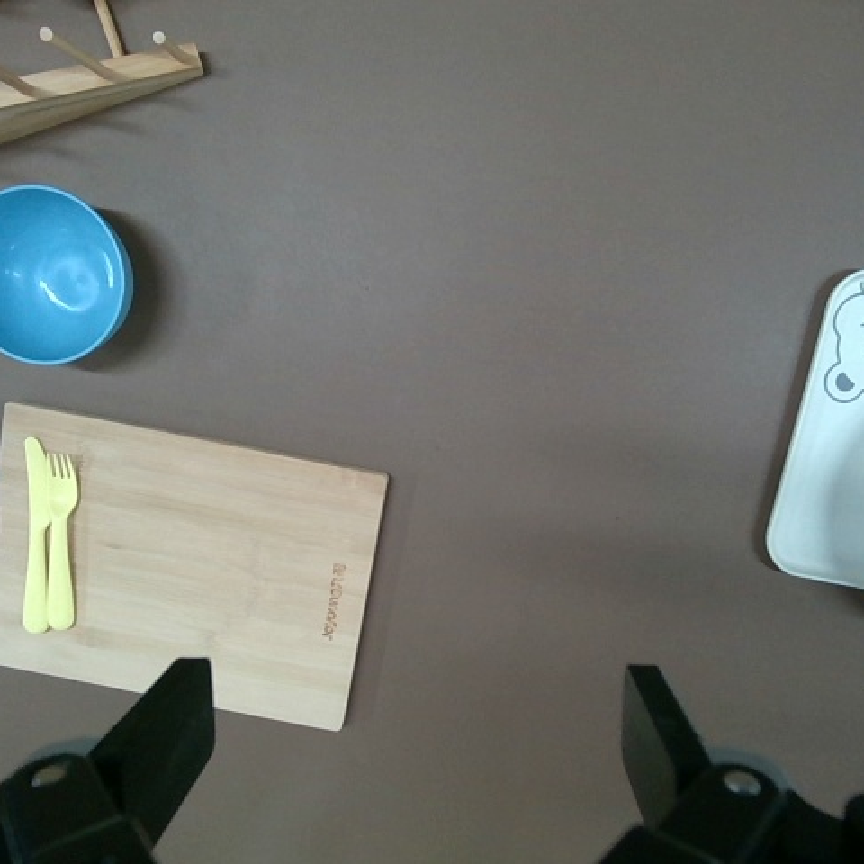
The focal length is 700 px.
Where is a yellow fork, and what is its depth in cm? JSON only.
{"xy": [63, 477], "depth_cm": 58.6}
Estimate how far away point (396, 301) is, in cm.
58.1
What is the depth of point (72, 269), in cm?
56.6
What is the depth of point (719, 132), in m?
0.562
